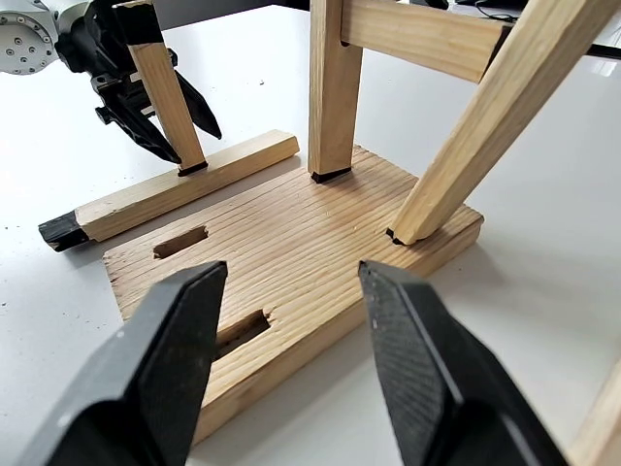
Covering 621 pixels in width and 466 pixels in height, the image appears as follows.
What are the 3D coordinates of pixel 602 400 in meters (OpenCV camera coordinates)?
(0.152, 0.077, 0.147)

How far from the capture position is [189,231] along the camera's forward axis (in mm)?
209

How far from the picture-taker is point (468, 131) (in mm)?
135

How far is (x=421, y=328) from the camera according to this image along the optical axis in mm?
63

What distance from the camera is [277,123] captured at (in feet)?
1.162

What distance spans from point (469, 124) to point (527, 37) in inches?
1.39

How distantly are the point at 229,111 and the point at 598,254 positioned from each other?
39.5cm

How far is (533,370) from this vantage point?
0.521ft

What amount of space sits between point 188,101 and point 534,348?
0.333 metres

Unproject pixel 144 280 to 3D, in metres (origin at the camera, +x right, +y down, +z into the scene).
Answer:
(-0.098, 0.019, 0.183)

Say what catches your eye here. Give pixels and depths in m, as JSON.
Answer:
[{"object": "short crossbar", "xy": [168, 97], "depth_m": 0.228}]

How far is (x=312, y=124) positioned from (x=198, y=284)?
6.94 inches

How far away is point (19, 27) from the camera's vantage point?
0.238m

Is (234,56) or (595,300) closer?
(595,300)

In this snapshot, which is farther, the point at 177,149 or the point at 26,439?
the point at 177,149

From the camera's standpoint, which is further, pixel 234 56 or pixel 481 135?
pixel 234 56

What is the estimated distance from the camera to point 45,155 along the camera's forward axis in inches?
13.01

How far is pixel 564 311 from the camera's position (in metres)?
0.180
